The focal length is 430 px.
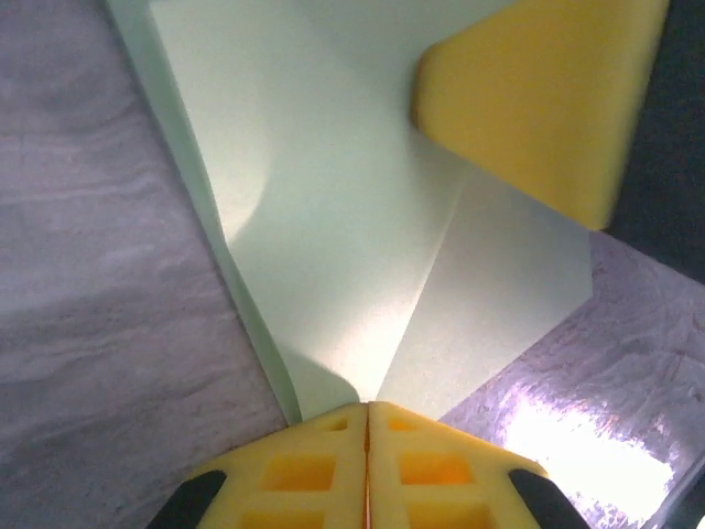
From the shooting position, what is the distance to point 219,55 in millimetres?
63

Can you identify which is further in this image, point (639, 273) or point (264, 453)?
point (639, 273)

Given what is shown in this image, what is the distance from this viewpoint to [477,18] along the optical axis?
8.7 cm

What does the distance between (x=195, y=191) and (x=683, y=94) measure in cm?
6.5

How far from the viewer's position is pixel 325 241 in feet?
0.261

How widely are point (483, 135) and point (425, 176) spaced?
22 millimetres

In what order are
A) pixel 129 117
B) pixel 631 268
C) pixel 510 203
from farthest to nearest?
pixel 631 268 → pixel 510 203 → pixel 129 117

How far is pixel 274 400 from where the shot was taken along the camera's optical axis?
0.081 meters

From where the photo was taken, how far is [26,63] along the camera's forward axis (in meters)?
0.052

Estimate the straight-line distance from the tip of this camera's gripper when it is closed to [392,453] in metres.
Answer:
0.025

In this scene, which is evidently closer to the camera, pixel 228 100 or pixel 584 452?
pixel 228 100

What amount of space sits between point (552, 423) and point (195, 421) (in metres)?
0.113

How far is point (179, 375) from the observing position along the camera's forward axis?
0.230ft

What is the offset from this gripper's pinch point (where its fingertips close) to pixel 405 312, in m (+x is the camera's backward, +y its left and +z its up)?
(-0.001, -0.009, 0.025)

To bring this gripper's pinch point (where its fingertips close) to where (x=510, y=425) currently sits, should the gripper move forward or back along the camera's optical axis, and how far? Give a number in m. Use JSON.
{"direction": "forward", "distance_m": 0.032}

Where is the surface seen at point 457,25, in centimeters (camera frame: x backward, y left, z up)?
(-8.5, -2.0, 4.7)

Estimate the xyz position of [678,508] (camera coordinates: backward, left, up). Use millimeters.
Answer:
(-226, -169, -128)

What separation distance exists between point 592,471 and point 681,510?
0.387 feet

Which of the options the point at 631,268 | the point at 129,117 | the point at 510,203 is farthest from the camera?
the point at 631,268

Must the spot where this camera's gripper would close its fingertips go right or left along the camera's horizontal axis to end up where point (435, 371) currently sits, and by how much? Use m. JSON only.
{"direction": "right", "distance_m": 0.017}

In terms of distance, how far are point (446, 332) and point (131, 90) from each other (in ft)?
0.256

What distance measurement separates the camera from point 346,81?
0.075 m

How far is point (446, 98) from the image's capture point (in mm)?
73

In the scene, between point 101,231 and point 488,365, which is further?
point 488,365

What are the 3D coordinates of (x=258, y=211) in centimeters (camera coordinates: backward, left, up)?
(-7.1, 1.6, 0.9)

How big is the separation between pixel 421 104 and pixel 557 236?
6.2 centimetres

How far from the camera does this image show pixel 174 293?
0.220 ft
